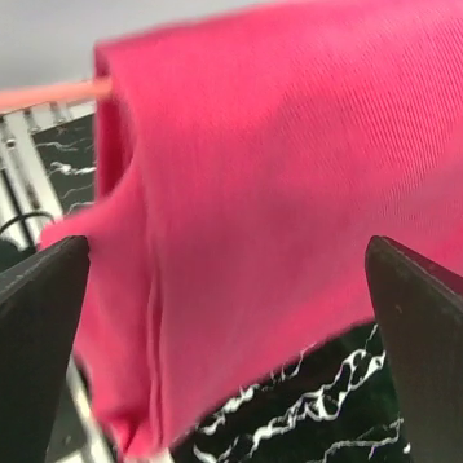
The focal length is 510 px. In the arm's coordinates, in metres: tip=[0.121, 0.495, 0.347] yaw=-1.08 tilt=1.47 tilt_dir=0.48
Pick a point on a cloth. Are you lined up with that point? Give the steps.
Cloth: at (417, 113)
Going straight down, the gripper lands at: (199, 430)
Gap right in the picture ≈ 0.057 m
Gap up in the picture ≈ 0.036 m
Picture right, in the arm's axes = (cos(yaw), sin(yaw)) = (cos(-1.08), sin(-1.08)) = (0.471, -0.882)
Picture up, in the arm's axes = (-sin(yaw), cos(yaw)) = (0.882, 0.471)
Move = gap right × picture right + gap up × picture up = 0.057 × (0.471, -0.882) + 0.036 × (0.882, 0.471) = (0.059, -0.033) m
Target = tip + move = (0.121, 0.495) + (0.059, -0.033) = (0.180, 0.462) m
Distance to move = √(0.059² + (-0.033)²) = 0.068 m
Lined up (within 0.02 m)? 0.068 ≥ 0.02, so no
